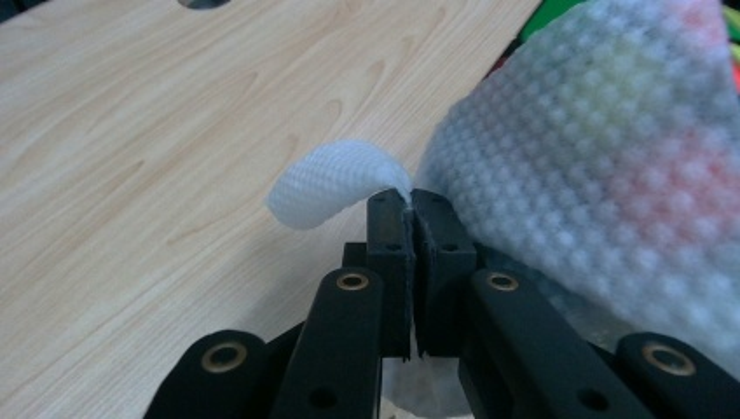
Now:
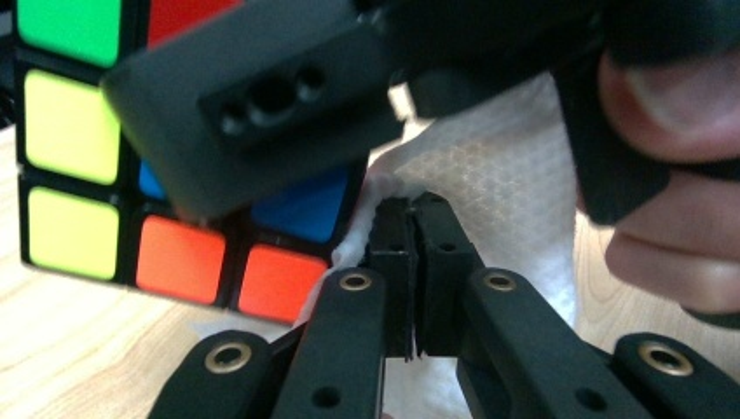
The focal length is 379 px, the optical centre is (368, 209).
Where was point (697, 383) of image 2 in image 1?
on the gripper
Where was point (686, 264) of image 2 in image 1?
out of view
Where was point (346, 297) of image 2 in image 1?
on the gripper
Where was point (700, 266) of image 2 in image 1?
out of view
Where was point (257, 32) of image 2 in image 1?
out of view
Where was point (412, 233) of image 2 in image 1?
on the gripper
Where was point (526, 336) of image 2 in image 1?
on the gripper
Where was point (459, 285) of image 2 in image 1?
on the gripper
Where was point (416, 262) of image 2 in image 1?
on the gripper
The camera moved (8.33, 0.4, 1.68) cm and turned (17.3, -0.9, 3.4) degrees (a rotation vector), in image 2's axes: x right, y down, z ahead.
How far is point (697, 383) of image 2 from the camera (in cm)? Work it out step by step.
Same point in image 1: it moves with the camera, so can't triangulate
Estimated depth ≈ 6.0 cm
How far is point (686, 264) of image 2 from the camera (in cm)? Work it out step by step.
Same point in image 1: out of view, so can't triangulate
Estimated depth ≈ 7.8 cm
